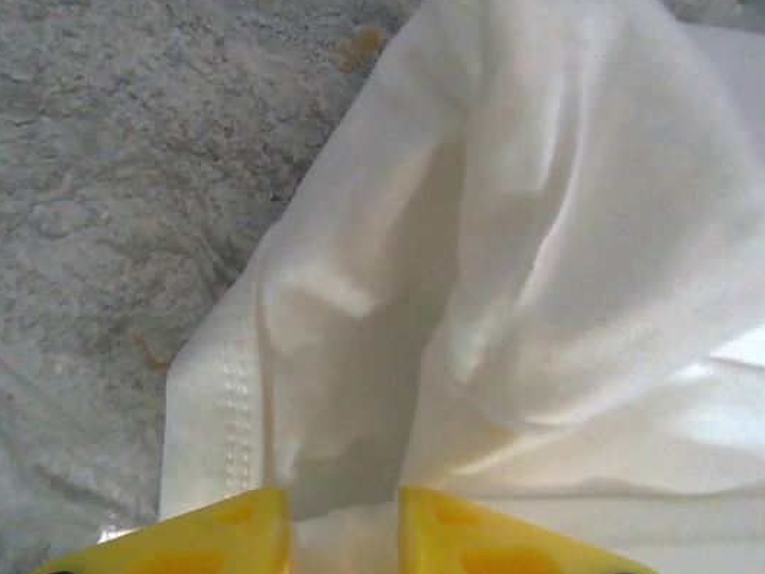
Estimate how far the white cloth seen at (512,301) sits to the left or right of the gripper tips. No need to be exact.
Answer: Approximately 2cm right.
